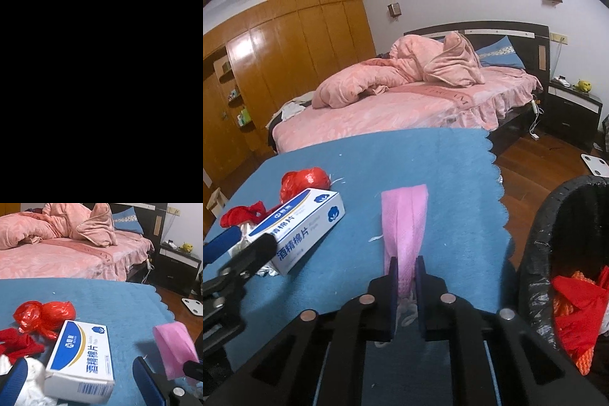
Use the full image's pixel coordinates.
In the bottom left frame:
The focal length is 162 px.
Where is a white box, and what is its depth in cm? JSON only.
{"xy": [84, 359], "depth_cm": 13.7}
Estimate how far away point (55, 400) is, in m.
0.139
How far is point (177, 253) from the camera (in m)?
1.394
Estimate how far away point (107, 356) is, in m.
0.145
